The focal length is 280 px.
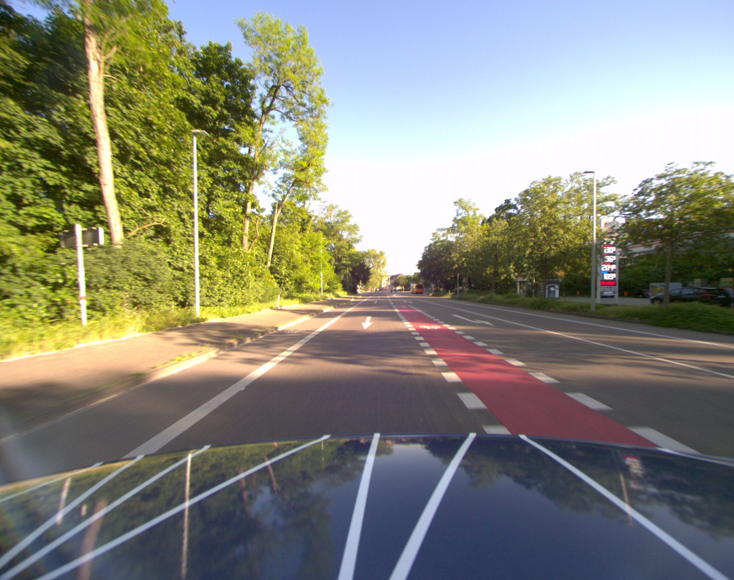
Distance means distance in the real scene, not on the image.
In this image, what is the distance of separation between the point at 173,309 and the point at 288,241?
54.3ft

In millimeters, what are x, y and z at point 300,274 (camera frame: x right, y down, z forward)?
(-7190, -1663, 30957)

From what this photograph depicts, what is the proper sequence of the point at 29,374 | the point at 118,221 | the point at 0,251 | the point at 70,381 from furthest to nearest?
the point at 118,221
the point at 0,251
the point at 29,374
the point at 70,381

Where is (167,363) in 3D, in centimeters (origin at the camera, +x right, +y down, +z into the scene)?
(-454, 169, 664)

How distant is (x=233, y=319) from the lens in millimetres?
14724

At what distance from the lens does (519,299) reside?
26448 millimetres

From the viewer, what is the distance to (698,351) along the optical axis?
7.16 meters

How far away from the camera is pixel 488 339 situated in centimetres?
902

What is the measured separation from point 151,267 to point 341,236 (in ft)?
186

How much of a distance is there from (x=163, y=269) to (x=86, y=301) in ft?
9.11

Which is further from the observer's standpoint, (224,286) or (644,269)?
(644,269)

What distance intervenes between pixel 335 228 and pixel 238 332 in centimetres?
5317

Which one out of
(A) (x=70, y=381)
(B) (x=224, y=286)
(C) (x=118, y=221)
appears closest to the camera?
(A) (x=70, y=381)

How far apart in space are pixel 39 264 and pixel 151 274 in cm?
301

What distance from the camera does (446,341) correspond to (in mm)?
8779

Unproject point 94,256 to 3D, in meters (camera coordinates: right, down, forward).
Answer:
(-9.43, -1.17, 10.21)

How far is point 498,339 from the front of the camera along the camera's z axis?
8.87 meters

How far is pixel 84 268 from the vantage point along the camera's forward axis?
9.25 meters

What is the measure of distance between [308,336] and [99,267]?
23.3 feet

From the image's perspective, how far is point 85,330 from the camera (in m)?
8.15

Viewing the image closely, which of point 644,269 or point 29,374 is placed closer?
point 29,374

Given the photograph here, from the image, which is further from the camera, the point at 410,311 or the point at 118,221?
the point at 410,311

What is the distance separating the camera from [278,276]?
28.0 metres
